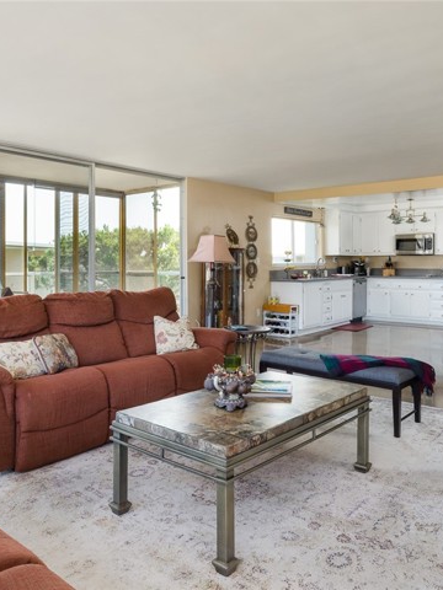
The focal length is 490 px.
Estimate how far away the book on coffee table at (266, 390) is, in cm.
274.2
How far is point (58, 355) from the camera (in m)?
3.453
